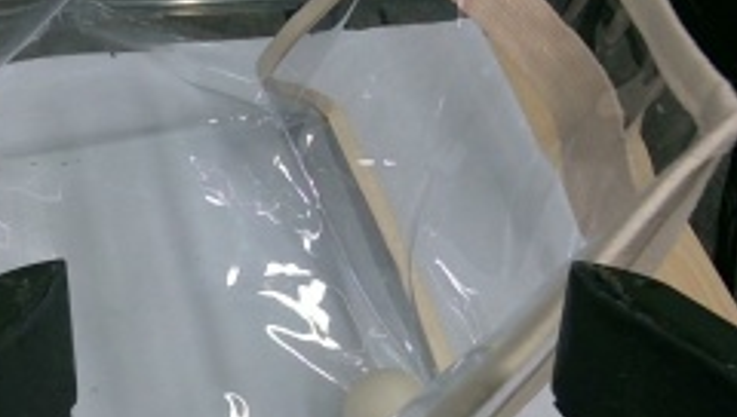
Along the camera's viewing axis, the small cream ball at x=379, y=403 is 32.3 cm out.
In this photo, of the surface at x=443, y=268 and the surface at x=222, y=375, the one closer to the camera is the surface at x=222, y=375.
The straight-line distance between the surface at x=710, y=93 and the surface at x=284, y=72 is 21.2 cm.
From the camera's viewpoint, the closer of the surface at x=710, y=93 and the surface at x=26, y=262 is the surface at x=710, y=93.
